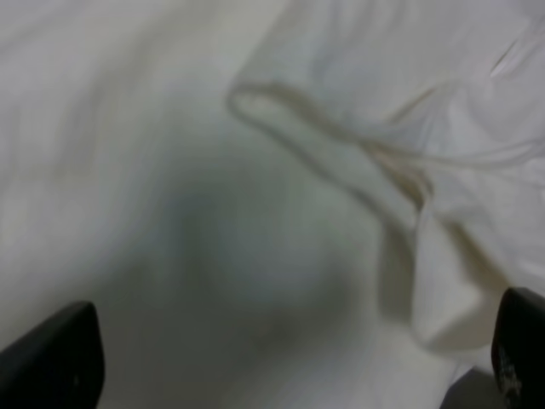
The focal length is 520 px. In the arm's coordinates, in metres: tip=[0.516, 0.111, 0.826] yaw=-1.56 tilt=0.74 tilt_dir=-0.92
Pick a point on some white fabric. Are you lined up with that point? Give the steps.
White fabric: pixel (128, 146)
Going straight down, the gripper lands at: (137, 288)
Error right in the picture ≈ -0.001 m
Error up in the picture ≈ 0.055 m
Picture right, in the arm's axes = (cos(yaw), sin(yaw)) = (cos(-1.56), sin(-1.56)) = (0.011, -1.000)
Picture up, in the arm's axes = (-sin(yaw), cos(yaw)) = (1.000, 0.011)
Move = error right × picture right + error up × picture up = -0.001 × (0.011, -1.000) + 0.055 × (1.000, 0.011) = (0.055, 0.002) m
New position = tip + move = (0.516, 0.111) + (0.055, 0.002) = (0.571, 0.113) m
Distance to move = √(0.055² + 0.002²) = 0.055 m
Lined up (within 0.02 m)? 0.055 ≥ 0.02, so no
